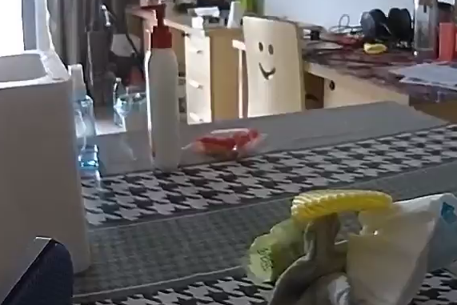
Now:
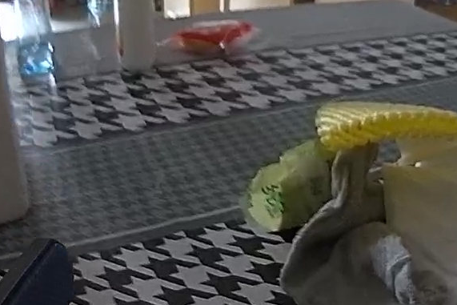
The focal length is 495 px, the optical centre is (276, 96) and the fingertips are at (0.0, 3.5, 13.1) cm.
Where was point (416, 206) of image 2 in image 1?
[364, 259]
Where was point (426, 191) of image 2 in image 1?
[370, 249]
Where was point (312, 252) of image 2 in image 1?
[290, 291]
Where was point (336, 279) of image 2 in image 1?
out of view
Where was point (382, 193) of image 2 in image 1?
[345, 253]
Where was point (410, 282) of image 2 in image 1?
[347, 303]
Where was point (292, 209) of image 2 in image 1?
[279, 265]
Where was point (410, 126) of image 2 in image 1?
[352, 202]
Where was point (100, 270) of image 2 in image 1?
[143, 304]
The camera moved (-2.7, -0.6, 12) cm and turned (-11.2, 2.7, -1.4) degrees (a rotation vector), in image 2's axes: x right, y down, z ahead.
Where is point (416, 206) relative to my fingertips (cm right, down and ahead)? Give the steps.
In image 1: (364, 259)
Lens distortion: large, but it has little effect on this depth
Corrected for the turn = (364, 259) rotated by (11.2, -2.7, 1.4) degrees = (334, 158)
Shift in x = 334 − 416 = -82 px
Pixels from centre = 334 − 276 = 58 px
Depth = (focal length × move right − pixels from centre × move ahead) / shift = (495 × (-2.7) − 58 × 12) / (-82) = (-1336.5 − 696) / (-82) = -2032.5 / (-82) = 24.8 cm
Right of the camera ≈ 7.4 cm
Down from the camera ≈ 5.8 cm
Offset = (right, down, depth) − fingertips = (7.4, 5.8, 24.8) − (0.0, 3.5, 13.1) = (7.4, 2.3, 11.7) cm
Between the fingers? no
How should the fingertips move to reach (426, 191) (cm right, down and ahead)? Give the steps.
In image 1: (370, 249)
Lens distortion: small
Corrected for the turn = (370, 249) rotated by (11.2, -2.7, 1.4) degrees = (340, 149)
Shift in x = 340 − 426 = -86 px
Pixels from centre = 340 − 276 = 64 px
Depth = (focal length × move right − pixels from centre × move ahead) / shift = (495 × (-2.7) − 64 × 12) / (-86) = (-1336.5 − 768) / (-86) = -2104.5 / (-86) = 24.5 cm
Right of the camera ≈ 7.8 cm
Down from the camera ≈ 4.9 cm
Offset = (right, down, depth) − fingertips = (7.8, 4.9, 24.5) − (0.0, 3.5, 13.1) = (7.8, 1.4, 11.4) cm
Between the fingers? no
